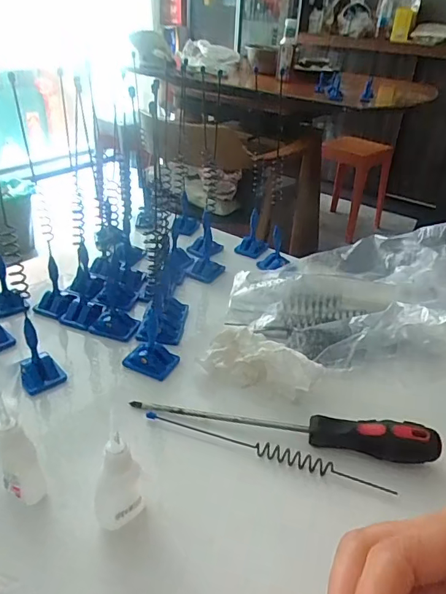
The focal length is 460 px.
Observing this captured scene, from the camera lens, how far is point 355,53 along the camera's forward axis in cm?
229.7

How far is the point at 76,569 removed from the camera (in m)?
0.271

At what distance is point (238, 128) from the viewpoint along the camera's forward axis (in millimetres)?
1942

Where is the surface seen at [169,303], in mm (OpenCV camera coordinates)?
(-57, 7, 484)

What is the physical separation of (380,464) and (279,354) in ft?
0.372

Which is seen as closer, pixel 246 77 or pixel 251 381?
pixel 251 381

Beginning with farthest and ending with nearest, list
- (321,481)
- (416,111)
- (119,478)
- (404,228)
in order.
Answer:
(404,228) → (416,111) → (321,481) → (119,478)

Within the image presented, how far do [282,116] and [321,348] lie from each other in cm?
155.7

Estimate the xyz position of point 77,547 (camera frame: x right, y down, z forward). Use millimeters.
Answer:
(-91, 156, 283)

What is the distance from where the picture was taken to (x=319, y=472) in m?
0.338

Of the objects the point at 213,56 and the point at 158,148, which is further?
the point at 213,56

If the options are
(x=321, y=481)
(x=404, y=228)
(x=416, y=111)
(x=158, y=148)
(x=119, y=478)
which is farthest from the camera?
(x=404, y=228)

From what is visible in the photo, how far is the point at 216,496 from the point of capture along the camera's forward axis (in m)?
0.317

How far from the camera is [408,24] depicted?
2.158 metres

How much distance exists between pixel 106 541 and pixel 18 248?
1.957 m

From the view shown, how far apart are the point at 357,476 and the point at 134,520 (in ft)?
0.525

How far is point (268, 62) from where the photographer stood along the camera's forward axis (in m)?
1.754

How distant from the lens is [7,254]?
6.577 ft

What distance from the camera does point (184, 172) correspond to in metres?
1.494

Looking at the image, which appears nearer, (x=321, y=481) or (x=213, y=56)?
(x=321, y=481)

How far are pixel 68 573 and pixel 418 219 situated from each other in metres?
2.750

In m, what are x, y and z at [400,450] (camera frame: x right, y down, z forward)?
(0.131, 0.113, 0.338)

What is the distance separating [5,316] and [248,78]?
1.591 meters
